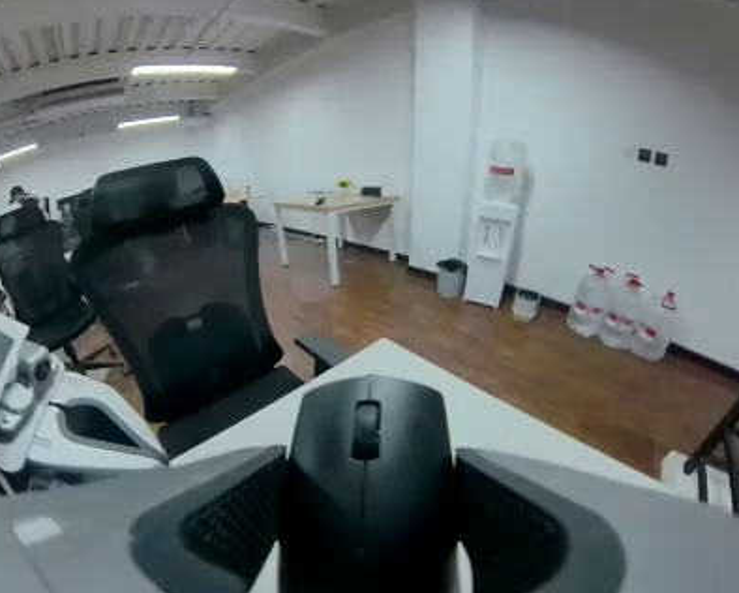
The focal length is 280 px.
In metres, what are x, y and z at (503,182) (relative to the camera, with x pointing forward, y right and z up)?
(1.871, 0.959, 0.831)

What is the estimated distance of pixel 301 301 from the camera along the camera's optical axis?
255.3cm

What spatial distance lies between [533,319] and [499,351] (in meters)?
0.550

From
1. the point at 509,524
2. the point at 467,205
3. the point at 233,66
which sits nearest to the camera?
the point at 509,524

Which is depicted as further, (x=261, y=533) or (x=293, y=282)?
(x=293, y=282)

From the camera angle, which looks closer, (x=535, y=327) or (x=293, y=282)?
(x=535, y=327)

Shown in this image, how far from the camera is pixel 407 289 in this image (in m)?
2.596

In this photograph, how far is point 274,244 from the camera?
420.8 cm

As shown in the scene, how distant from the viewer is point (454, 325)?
203.8 centimetres

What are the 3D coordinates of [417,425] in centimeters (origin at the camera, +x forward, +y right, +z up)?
(9.9, 1.8, -4.8)

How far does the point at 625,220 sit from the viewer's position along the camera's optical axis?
1541mm

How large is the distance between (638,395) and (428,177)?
223.9cm

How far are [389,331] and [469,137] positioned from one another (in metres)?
1.627

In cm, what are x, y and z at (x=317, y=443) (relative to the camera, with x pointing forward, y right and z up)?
(9.7, -2.0, -5.5)

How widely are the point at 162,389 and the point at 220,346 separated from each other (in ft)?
0.699

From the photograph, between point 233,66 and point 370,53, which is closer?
point 370,53

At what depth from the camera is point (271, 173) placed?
4325 mm

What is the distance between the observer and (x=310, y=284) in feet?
9.375

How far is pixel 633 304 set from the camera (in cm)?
151.6

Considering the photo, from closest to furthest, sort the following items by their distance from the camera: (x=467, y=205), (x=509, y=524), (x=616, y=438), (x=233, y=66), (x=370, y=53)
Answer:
(x=509, y=524) → (x=616, y=438) → (x=467, y=205) → (x=370, y=53) → (x=233, y=66)

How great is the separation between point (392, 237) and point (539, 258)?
5.108ft

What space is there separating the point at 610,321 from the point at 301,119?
13.472 ft

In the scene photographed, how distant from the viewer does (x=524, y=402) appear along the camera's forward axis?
133.7 cm
